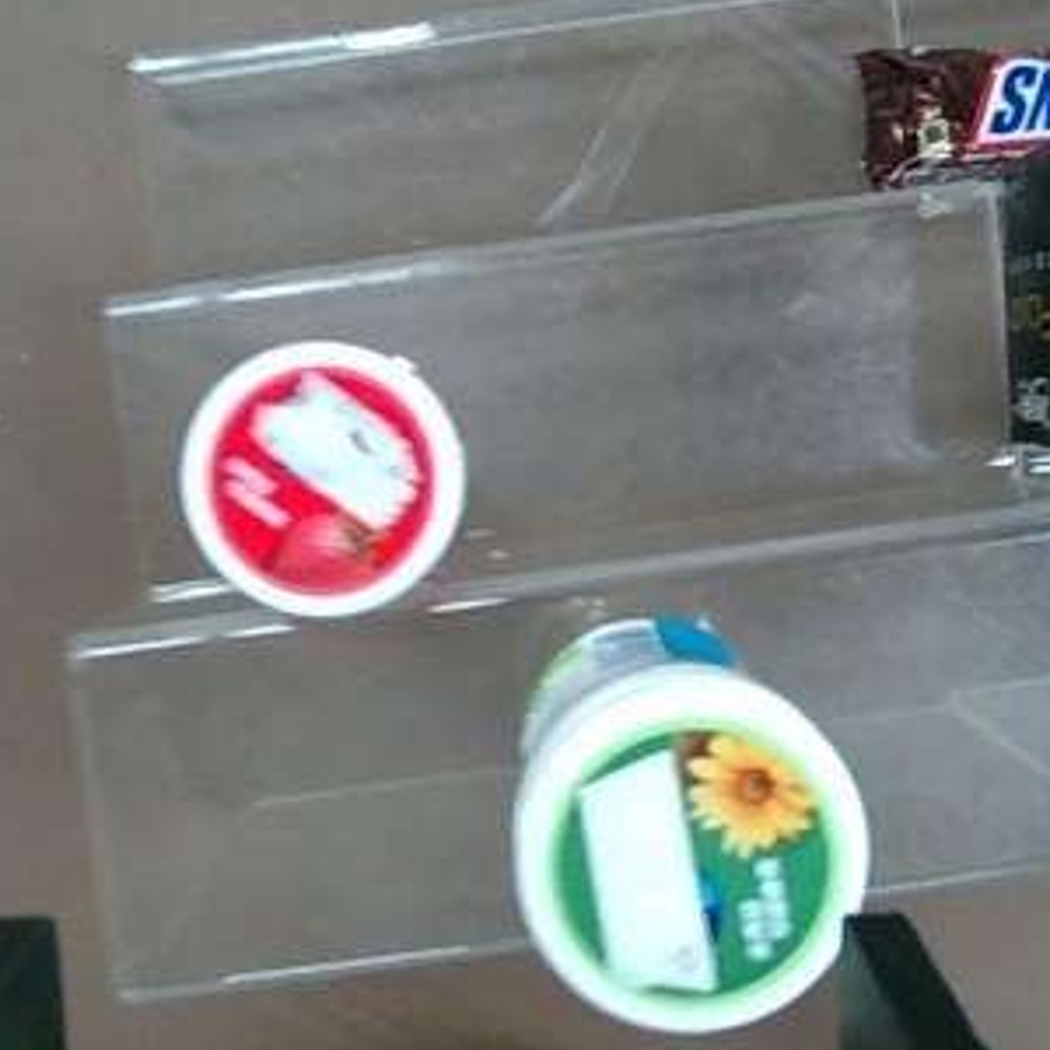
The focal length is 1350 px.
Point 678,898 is 23 centimeters above the work surface.
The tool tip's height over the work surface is 28 centimeters.
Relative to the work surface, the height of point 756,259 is 8 centimeters.
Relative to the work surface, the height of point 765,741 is 23 centimeters.
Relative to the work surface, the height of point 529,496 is 8 centimeters.
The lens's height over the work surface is 44 centimeters.
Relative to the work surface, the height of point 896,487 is 8 centimeters.
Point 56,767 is 0 centimeters above the work surface.
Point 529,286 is 9 centimeters above the work surface.
